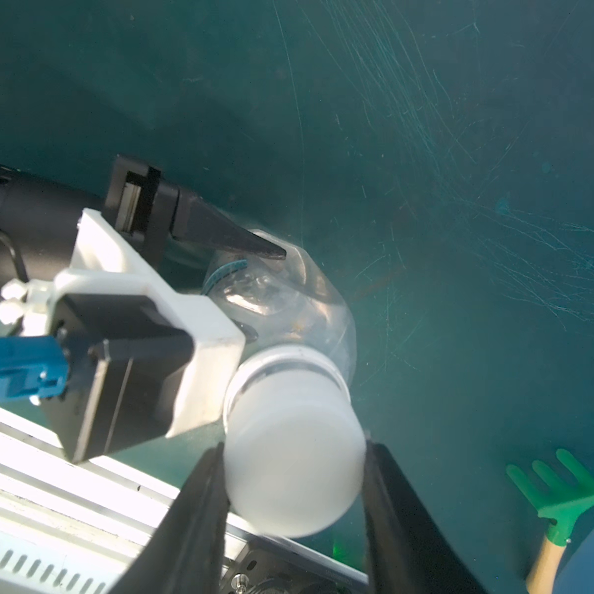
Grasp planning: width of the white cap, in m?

0.037

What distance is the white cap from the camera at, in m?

0.087

